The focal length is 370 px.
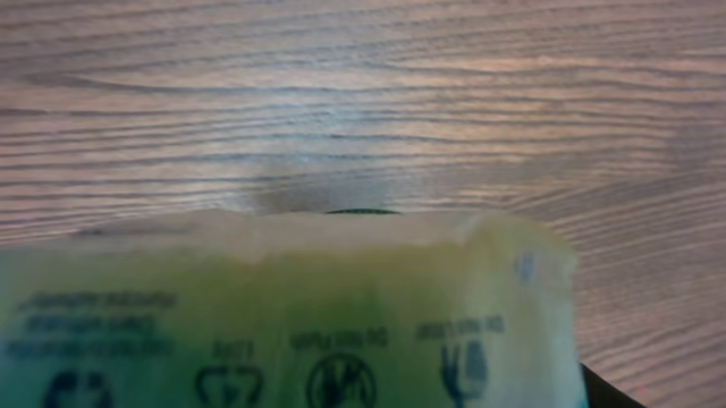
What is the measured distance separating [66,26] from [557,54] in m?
0.24

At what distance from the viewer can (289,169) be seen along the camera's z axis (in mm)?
174

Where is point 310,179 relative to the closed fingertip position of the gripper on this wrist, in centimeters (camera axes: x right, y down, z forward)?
(-2.5, -4.6, 8.1)

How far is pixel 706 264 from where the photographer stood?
8.86 inches

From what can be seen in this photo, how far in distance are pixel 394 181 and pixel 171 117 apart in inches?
4.20

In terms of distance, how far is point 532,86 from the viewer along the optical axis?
0.20 metres

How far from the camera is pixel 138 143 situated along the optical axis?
0.16 metres

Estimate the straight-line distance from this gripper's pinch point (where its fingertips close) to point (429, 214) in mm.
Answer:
101

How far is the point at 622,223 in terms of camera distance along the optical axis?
8.35 inches

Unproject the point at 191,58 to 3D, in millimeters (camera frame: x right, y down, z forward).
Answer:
(-77, -66, 164)

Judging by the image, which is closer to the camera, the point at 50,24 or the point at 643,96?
the point at 50,24

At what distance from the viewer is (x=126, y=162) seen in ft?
0.53

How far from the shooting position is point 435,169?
0.19m

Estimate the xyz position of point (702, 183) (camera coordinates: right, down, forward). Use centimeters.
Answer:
(20.7, -1.3, 22.2)

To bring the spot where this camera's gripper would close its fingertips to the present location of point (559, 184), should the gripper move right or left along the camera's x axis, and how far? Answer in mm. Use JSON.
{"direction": "right", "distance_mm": 109}

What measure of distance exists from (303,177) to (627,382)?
0.22 metres

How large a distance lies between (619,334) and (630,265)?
41mm

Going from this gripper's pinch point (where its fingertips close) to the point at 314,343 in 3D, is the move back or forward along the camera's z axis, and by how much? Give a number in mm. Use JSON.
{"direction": "back", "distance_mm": 37}

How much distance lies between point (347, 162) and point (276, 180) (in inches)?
1.38

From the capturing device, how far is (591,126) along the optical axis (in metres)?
0.21

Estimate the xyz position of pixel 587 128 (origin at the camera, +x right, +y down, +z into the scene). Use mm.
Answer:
(125, -43, 205)

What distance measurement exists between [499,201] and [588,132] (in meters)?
0.07

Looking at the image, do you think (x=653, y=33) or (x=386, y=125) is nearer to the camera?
(x=386, y=125)

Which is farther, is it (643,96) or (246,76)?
(643,96)

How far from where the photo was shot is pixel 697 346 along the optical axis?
0.23 metres
